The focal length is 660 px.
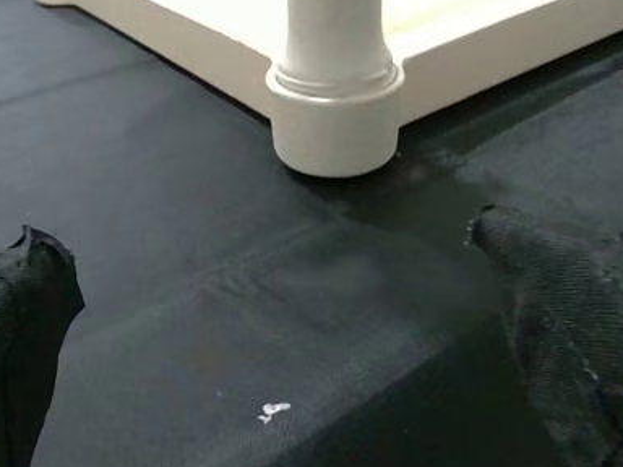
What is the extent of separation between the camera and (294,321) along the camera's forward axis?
0.694 feet

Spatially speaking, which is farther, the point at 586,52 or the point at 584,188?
the point at 586,52

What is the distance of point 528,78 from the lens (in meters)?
0.345

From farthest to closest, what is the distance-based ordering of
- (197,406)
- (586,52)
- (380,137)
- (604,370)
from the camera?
(586,52), (380,137), (197,406), (604,370)

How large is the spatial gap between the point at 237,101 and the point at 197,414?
0.634 ft

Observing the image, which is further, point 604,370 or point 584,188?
point 584,188

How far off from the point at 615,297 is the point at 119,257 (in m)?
0.192

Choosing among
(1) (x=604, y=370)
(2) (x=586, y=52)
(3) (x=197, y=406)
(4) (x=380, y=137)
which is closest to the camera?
(1) (x=604, y=370)

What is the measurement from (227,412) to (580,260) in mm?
124

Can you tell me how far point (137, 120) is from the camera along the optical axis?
32.4 centimetres

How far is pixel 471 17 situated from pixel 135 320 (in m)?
0.207

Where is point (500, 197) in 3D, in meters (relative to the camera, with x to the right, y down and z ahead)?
(0.071, -0.014, 0.262)

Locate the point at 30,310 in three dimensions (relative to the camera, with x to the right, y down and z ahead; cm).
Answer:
(-3.7, 1.0, 8.4)

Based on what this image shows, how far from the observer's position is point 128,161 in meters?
0.293

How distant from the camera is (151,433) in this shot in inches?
7.06

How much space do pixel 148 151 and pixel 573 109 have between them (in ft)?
0.652

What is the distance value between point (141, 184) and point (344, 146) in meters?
0.088

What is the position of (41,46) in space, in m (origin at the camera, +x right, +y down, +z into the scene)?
(-0.176, -0.122, 0.408)

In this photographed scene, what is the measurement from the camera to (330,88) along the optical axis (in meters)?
0.247

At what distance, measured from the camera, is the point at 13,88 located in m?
0.359

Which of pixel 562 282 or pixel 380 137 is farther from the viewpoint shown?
pixel 380 137

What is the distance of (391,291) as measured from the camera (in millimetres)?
221

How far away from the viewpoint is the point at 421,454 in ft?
0.594
